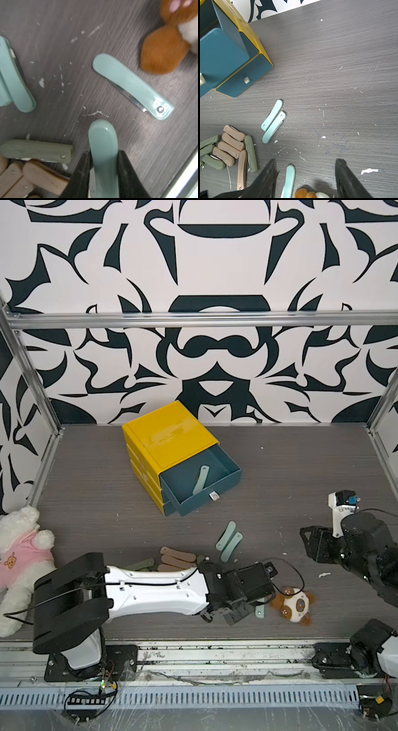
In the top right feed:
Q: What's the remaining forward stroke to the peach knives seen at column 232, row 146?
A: 189 mm more.
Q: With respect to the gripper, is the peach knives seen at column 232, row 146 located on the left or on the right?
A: Should be left.
